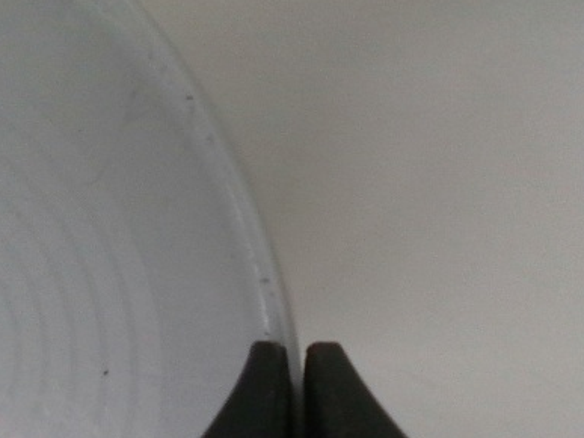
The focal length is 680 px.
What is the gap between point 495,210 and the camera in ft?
0.596

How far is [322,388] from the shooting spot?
0.100 meters

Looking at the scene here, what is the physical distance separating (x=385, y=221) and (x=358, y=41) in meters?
0.048

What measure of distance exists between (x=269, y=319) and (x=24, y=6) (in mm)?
97

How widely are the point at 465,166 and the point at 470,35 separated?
0.033 meters

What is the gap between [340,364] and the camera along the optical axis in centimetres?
10.9

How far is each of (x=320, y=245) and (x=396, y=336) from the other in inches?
1.26

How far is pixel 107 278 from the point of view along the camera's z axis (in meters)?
0.137

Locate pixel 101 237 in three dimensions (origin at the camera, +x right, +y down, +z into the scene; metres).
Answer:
(-0.039, 0.004, 0.136)

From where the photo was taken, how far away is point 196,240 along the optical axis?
13.4 cm

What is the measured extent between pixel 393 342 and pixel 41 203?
0.102 meters

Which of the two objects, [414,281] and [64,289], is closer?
[64,289]

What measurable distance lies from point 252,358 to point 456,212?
0.298 feet

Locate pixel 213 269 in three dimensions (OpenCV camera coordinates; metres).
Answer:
(-0.016, 0.010, 0.135)

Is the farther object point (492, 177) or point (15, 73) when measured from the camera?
point (492, 177)

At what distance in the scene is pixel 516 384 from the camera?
0.608 feet

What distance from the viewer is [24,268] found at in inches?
5.51

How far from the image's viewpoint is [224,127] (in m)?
0.189

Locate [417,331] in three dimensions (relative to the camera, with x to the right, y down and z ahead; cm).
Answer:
(3.4, 3.1, 18.8)

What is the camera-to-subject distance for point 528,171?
0.180 m
